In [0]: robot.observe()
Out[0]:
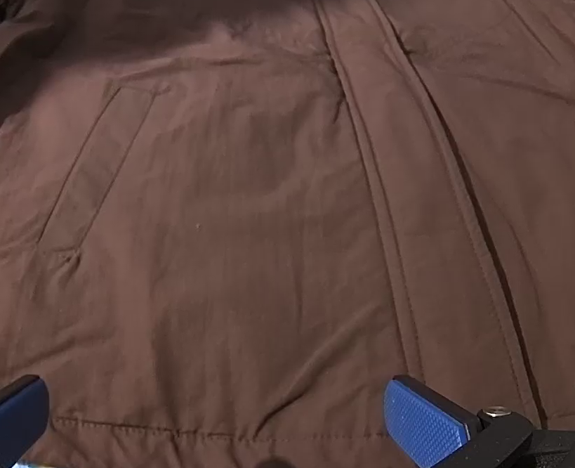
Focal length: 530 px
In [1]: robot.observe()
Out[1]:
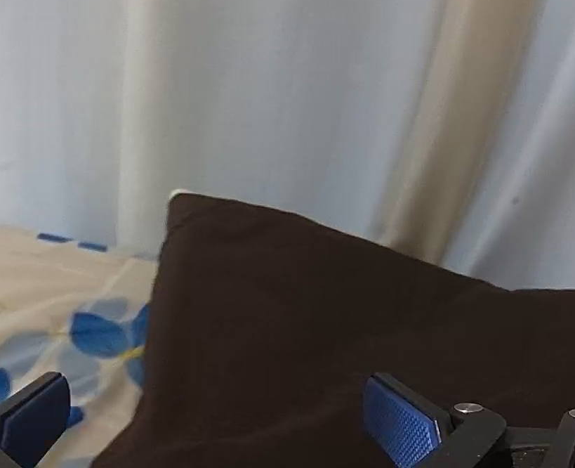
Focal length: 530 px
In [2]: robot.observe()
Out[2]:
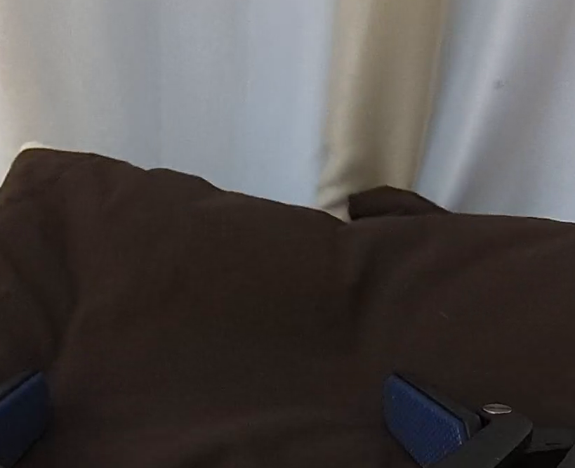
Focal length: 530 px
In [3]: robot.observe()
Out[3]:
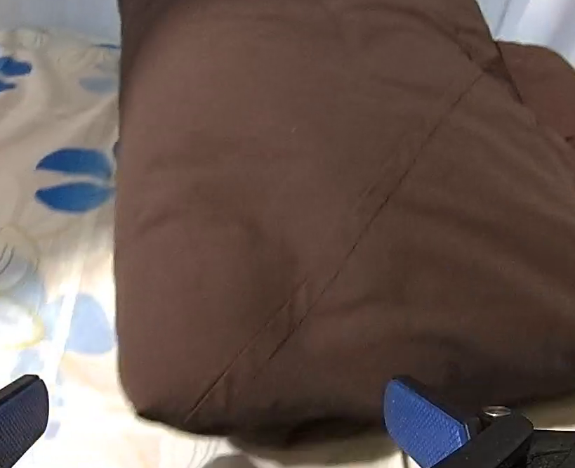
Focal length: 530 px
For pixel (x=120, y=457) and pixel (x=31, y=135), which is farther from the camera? pixel (x=31, y=135)
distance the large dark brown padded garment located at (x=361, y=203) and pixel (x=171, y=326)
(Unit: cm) about 7.8cm
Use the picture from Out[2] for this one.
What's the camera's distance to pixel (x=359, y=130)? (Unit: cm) about 32.1cm
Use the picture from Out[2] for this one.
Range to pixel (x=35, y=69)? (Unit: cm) about 29.3cm
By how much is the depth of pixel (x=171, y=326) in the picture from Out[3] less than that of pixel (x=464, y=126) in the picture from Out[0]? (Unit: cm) 16.6cm
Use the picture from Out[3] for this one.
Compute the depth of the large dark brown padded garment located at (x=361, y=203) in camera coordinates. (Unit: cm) about 18.6cm
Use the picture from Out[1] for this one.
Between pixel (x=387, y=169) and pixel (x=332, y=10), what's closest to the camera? pixel (x=332, y=10)
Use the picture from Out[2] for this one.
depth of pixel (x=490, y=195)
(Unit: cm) about 35.1cm
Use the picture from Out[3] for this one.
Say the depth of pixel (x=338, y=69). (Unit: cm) about 22.3cm
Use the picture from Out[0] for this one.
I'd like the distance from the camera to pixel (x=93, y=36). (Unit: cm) about 38.1cm
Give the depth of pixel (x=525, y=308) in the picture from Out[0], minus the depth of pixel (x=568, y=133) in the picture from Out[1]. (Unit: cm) -13.0cm
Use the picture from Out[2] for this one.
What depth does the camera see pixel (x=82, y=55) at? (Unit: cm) about 29.4cm
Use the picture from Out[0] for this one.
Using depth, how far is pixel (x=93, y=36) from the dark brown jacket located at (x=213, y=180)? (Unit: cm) about 19.1cm
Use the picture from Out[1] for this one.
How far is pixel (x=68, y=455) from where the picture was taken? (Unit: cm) about 23.5cm
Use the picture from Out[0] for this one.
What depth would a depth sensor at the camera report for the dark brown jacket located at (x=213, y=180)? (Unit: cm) about 29.2cm
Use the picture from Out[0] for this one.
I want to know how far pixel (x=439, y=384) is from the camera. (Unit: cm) about 23.1cm
